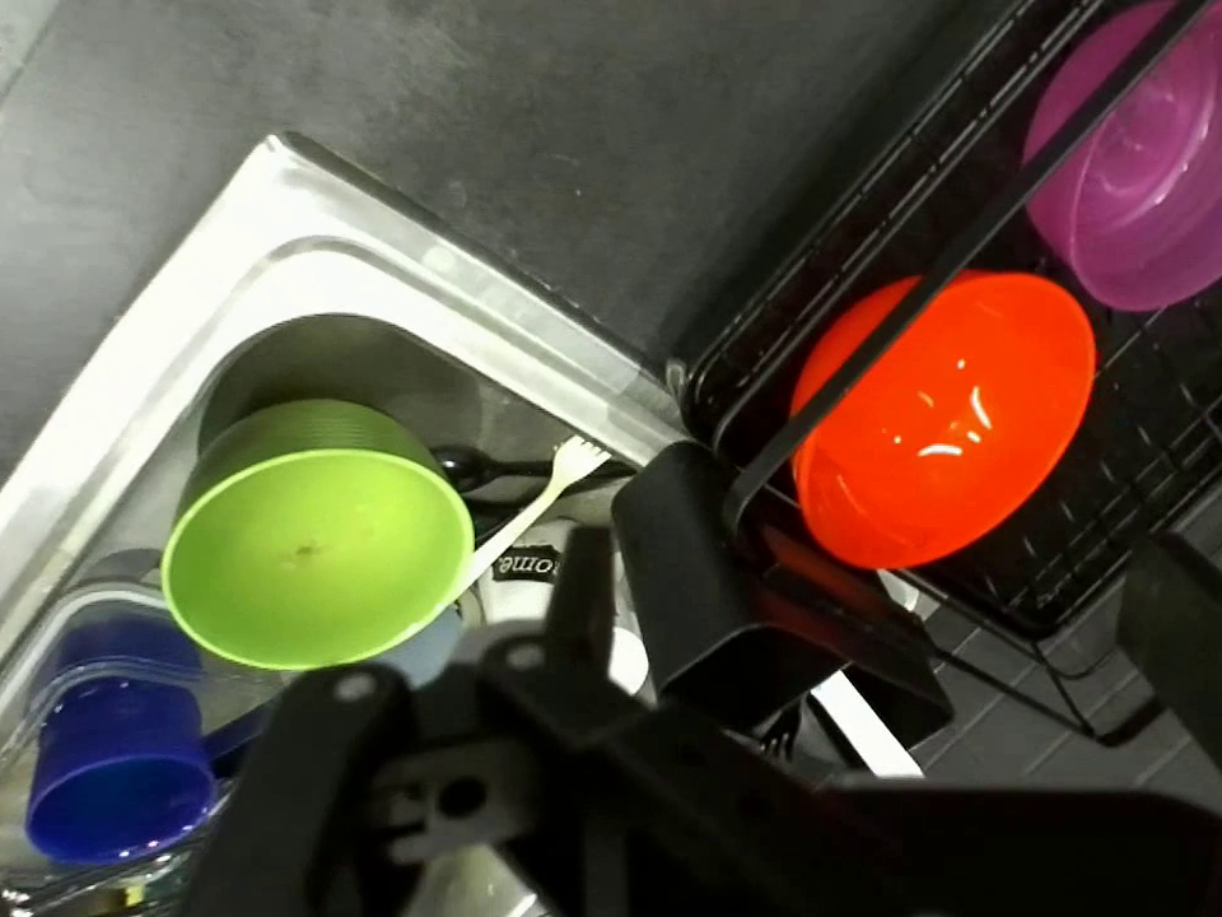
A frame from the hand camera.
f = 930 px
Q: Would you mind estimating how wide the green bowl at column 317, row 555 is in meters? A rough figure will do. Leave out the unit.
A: 0.14
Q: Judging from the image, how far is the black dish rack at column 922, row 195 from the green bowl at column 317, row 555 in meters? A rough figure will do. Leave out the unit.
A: 0.37
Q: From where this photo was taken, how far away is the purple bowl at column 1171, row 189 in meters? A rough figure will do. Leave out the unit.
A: 0.41
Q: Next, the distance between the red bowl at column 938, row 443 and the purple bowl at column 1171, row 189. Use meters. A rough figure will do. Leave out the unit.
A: 0.15
